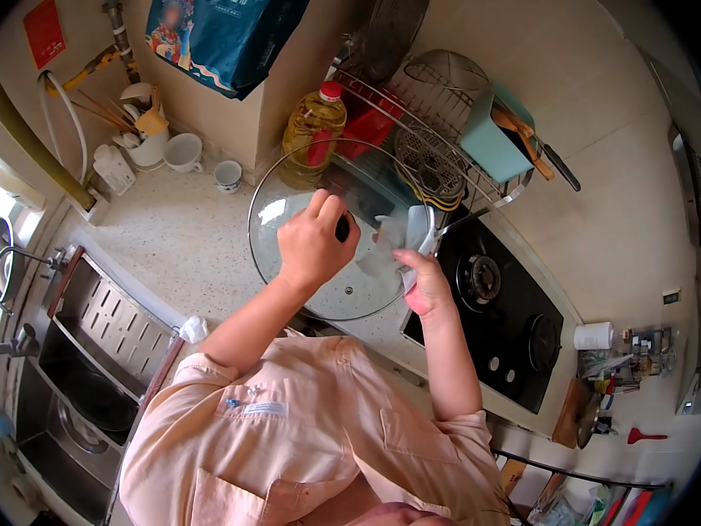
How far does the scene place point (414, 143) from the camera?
60.4cm

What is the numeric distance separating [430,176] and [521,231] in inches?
19.97

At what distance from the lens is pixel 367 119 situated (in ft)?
1.805

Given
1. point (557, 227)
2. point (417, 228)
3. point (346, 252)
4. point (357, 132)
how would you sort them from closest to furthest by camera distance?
1. point (346, 252)
2. point (417, 228)
3. point (357, 132)
4. point (557, 227)

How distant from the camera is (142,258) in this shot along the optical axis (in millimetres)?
450

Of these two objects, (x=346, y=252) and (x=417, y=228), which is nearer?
(x=346, y=252)

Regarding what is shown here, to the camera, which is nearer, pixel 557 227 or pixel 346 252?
pixel 346 252

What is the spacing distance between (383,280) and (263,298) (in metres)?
0.157

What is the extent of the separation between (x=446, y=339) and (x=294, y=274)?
214 millimetres

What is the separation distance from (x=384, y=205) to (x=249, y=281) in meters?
0.423

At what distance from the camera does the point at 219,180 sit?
0.498m

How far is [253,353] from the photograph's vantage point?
31.4 cm

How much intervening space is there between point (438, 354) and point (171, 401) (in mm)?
331

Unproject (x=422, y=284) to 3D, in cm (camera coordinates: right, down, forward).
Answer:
(9.1, 2.6, 32.9)

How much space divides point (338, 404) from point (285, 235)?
0.196m

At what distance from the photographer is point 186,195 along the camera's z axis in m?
0.512

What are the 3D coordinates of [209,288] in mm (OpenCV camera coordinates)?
(-289, 51, 496)

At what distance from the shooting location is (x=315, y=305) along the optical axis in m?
0.569

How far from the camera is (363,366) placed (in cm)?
37.0

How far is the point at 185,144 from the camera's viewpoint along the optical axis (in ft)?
1.504

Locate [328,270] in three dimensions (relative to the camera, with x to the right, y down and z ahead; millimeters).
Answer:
(-24, 8, 302)

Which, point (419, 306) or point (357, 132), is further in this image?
point (357, 132)

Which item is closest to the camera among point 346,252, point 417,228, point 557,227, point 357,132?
point 346,252
